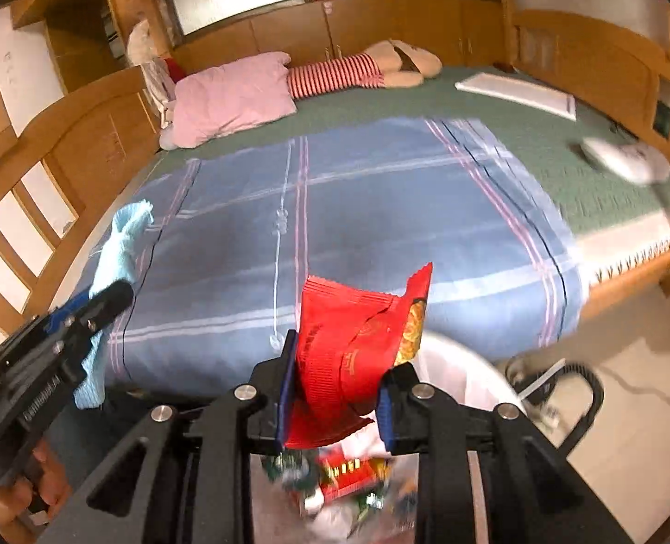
Let me know whether the surface at (259, 236) is farther from the camera than 80 centimetres. (yes/no) Answer: No.
Let me know whether the crumpled red snack wrapper at pixel (354, 331) is farther from the camera than 20 centimetres. (yes/no) Answer: No.
Let me know whether the white-lined bin at pixel (470, 359) is farther from the camera than 10 centimetres. (yes/no) Answer: Yes.
Let me know whether the surface at (245, 244) is farther from the camera than 84 centimetres. (yes/no) Answer: No.
Let me know whether the surface at (401, 392) is farther from the camera than 4 centimetres. (yes/no) Answer: Yes.
